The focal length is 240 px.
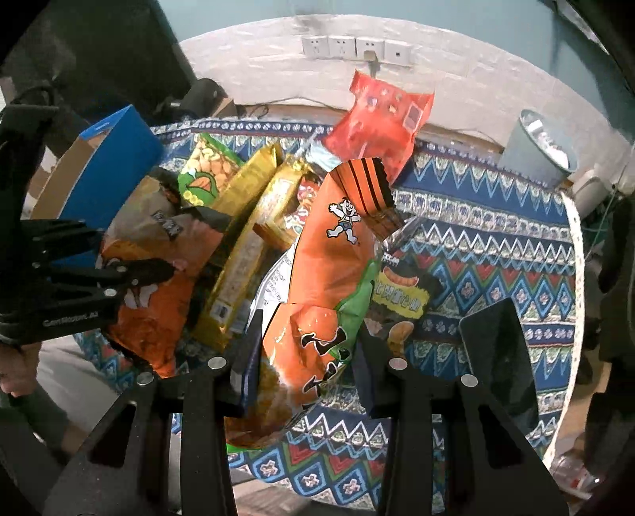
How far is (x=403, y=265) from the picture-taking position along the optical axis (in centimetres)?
20.2

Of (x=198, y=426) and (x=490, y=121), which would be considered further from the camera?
(x=490, y=121)

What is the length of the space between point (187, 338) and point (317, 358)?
0.614ft

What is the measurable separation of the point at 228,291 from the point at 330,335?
14.0cm

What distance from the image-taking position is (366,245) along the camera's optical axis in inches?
4.08

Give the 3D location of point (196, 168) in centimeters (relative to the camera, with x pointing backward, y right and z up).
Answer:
(-23.4, -12.1, 9.6)

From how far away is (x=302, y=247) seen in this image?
10.0 cm

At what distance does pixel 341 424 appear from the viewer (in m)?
0.17

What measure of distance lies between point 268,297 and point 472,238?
0.747 feet

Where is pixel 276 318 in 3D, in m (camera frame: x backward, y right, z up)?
(-0.093, -0.012, -0.024)

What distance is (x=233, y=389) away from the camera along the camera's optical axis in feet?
0.23

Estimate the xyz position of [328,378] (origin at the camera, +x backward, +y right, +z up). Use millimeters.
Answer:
(-89, 8, -48)

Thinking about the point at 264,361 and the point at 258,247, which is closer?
the point at 264,361

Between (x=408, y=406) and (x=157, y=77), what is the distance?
103.1 cm

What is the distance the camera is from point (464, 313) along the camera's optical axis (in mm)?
199

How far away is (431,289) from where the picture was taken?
19.7cm

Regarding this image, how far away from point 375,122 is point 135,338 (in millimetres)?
269

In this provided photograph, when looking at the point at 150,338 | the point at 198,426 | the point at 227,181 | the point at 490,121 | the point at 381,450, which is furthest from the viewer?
the point at 490,121

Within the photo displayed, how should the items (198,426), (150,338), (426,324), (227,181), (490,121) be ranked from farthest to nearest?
(490,121) > (227,181) > (426,324) > (150,338) > (198,426)

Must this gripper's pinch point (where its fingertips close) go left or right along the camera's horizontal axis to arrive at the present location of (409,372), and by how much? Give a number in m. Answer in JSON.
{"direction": "right", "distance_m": 0.033}

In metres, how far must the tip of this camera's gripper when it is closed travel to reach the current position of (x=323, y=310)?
0.04

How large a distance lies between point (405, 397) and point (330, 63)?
852mm

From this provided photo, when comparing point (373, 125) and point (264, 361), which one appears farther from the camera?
point (373, 125)

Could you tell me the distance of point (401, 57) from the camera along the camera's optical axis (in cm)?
49.8

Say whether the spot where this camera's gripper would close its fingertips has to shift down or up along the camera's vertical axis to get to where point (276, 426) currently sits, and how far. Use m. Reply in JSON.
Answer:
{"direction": "down", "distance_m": 0.030}

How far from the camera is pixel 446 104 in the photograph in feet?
1.93

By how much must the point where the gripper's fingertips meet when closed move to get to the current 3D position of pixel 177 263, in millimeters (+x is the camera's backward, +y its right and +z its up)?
(-21, -90, 32)
